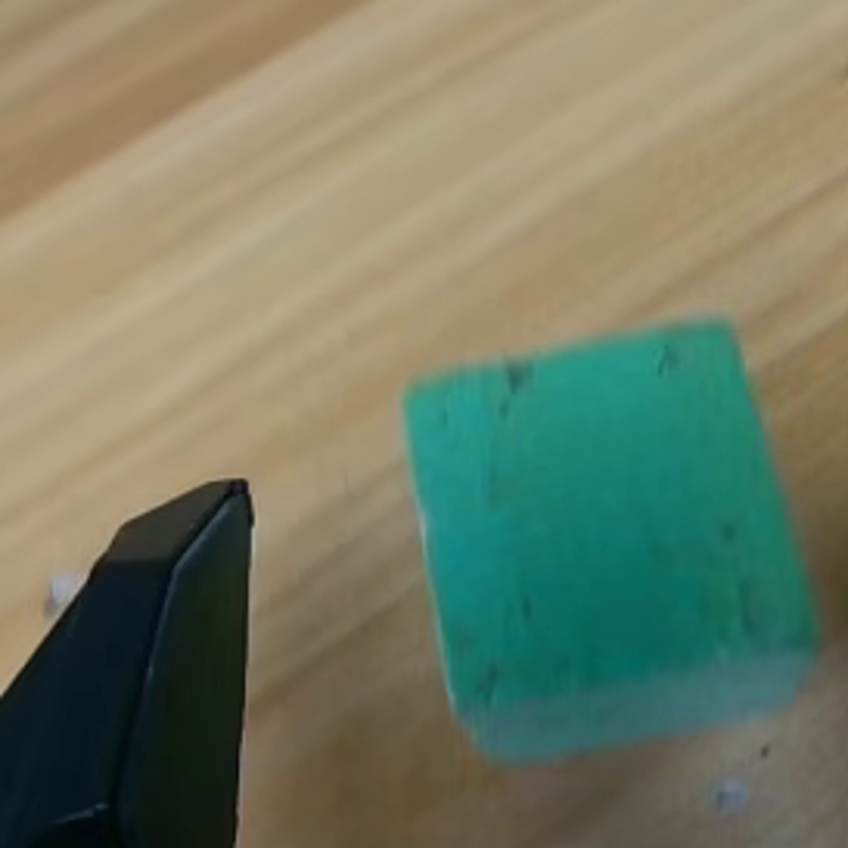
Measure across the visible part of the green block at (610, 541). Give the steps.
Actual size ≈ 3.9 cm
Edge pixels: (429, 579), (785, 506)
Size in pixels = √((785 - 429)² + (579 - 506)²) = 363 px
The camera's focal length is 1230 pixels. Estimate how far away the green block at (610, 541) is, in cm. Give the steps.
Depth = focal length × actual size / size in pixels = 1230 × 3.9 / 363 = 13.2 cm
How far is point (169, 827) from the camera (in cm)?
8.6
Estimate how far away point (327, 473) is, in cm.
18.5
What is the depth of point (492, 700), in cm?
12.7
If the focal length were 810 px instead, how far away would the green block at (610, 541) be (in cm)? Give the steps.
Depth = focal length × actual size / size in pixels = 810 × 3.9 / 363 = 8.7 cm
